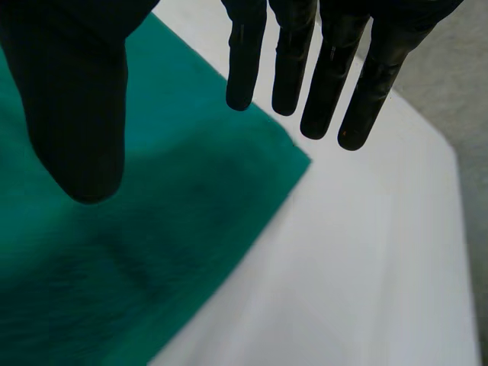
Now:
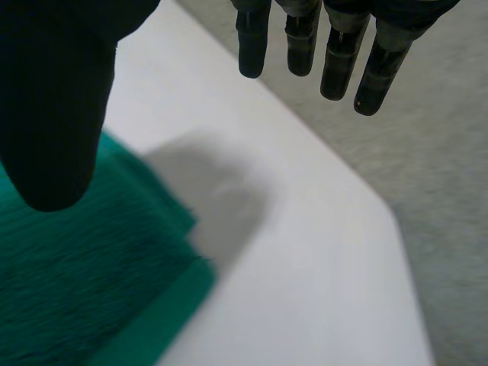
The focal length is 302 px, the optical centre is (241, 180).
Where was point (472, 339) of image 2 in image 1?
out of view
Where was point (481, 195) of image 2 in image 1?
out of view
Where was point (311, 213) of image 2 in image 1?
[379, 151]
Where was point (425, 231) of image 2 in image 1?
[484, 165]
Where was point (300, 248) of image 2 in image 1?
[371, 174]
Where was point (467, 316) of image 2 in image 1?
out of view
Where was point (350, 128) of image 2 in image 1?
[417, 75]
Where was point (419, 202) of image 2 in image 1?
[480, 139]
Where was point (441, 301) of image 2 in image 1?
out of view
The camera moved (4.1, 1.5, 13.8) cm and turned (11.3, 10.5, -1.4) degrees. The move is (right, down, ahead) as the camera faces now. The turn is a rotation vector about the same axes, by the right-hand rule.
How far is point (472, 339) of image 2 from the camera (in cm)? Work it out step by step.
In image 1: out of view, so can't triangulate
Estimated depth: about 59.6 cm
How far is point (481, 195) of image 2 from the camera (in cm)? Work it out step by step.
In image 1: out of view, so can't triangulate
Estimated depth: about 49.0 cm
